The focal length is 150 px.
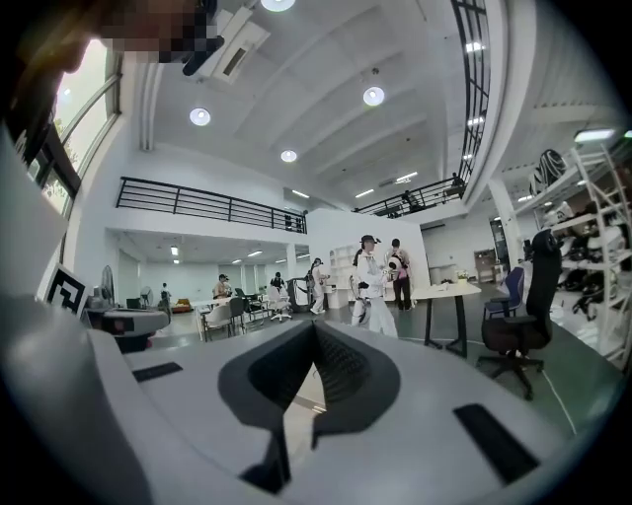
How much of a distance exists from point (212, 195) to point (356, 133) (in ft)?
16.582

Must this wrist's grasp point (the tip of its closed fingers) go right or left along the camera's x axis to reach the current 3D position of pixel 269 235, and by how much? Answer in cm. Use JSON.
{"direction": "left", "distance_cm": 153.1}

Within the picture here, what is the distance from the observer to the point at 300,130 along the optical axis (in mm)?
4150

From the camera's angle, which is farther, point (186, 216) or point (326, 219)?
point (326, 219)

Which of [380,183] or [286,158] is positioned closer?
[286,158]

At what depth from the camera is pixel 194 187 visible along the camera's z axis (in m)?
3.383

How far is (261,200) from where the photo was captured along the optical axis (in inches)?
196.21

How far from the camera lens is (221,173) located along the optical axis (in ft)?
13.214

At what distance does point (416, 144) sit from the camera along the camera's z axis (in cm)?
430.3

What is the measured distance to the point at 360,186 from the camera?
7.238 metres

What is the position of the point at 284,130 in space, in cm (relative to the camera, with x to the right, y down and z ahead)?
(-106.6, -390.2, 408.6)

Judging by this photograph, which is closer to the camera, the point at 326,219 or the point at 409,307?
the point at 409,307

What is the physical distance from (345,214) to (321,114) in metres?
3.232

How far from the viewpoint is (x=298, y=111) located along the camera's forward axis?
11.352ft

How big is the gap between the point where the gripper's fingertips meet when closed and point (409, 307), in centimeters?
373.6

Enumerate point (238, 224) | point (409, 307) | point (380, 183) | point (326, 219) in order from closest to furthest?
point (409, 307)
point (238, 224)
point (326, 219)
point (380, 183)

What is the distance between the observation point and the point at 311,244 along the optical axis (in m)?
5.598

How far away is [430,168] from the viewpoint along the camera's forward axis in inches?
212.18

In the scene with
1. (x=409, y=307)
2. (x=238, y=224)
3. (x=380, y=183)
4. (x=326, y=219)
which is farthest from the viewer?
(x=380, y=183)

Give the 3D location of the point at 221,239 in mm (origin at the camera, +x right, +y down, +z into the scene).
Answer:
(-2599, -280, 3653)

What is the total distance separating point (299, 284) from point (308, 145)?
487.7 cm

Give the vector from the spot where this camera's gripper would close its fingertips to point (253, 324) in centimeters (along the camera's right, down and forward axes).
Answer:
(-154.8, 178.4, 313.3)

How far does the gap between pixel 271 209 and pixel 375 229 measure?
3.561 m

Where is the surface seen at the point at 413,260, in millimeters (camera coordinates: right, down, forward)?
(2402, 287, 3372)

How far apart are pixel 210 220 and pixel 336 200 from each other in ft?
19.704

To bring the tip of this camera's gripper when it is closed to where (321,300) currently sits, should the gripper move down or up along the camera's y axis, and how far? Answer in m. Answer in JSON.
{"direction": "down", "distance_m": 1.353}

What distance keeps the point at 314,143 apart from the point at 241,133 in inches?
99.84
